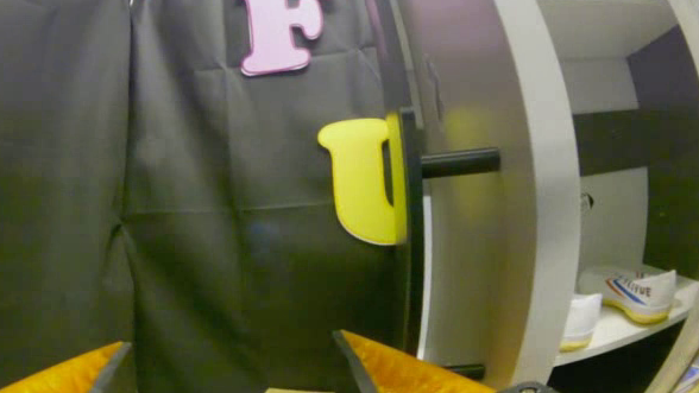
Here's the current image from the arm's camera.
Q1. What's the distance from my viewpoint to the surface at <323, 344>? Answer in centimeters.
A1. 95.9 cm

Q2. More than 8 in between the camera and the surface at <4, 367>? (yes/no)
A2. yes

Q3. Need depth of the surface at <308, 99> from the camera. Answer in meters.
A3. 0.994 m

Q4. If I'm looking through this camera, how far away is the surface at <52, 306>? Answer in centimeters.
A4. 62.0 cm

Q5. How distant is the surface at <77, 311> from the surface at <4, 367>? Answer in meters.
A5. 0.259 m

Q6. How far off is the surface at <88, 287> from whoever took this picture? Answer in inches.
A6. 29.0 in

